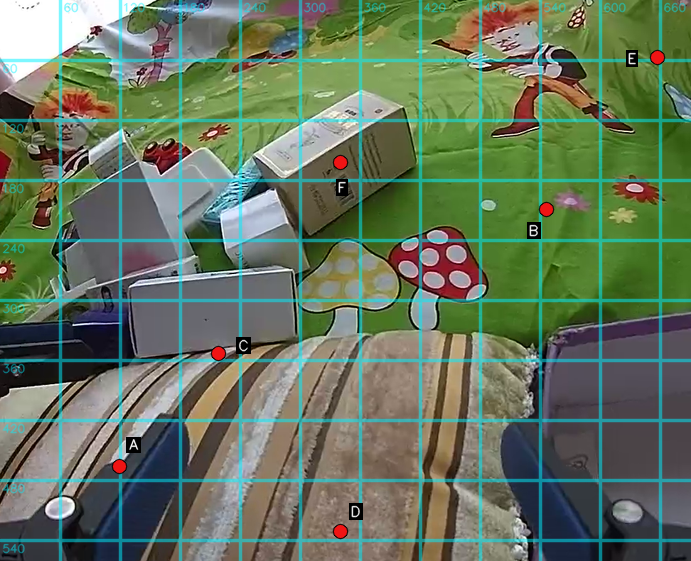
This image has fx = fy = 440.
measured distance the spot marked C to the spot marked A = 116 mm
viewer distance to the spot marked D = 109 mm
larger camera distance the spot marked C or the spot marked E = The spot marked E
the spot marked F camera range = 273 mm
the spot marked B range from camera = 250 mm
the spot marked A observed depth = 81 mm
